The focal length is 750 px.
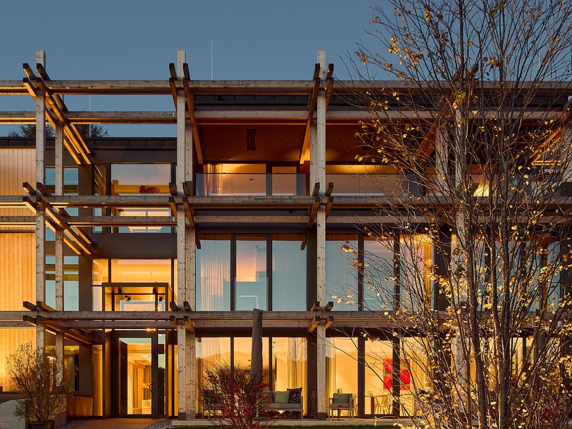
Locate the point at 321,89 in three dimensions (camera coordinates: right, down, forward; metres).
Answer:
(0.98, -3.38, 20.67)

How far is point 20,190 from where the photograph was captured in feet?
86.3

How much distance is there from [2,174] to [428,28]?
74.3 ft

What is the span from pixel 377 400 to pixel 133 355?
9072mm

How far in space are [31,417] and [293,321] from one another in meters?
6.89

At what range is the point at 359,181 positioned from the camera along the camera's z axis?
74.7 ft

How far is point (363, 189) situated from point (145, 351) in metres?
9.31

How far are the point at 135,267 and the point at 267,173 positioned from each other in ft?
17.7

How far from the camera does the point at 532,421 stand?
20.0 ft

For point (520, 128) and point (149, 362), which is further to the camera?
point (149, 362)

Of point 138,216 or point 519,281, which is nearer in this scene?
point 519,281

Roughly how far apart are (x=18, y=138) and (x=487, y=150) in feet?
75.1

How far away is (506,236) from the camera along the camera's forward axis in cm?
629

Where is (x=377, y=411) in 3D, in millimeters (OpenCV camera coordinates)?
(2603, 5624, 21078)

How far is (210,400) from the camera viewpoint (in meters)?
13.0

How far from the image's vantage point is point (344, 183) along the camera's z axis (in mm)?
22924

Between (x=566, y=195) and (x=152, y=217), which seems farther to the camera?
(x=152, y=217)

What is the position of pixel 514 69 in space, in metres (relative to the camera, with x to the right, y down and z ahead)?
(1.95, -1.25, 6.31)

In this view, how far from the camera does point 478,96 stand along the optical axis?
21.3ft

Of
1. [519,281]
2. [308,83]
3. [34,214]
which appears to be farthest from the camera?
[34,214]

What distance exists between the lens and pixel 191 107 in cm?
2161

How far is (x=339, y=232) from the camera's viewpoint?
898 inches

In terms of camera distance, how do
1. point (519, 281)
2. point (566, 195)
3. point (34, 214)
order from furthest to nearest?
point (34, 214), point (566, 195), point (519, 281)
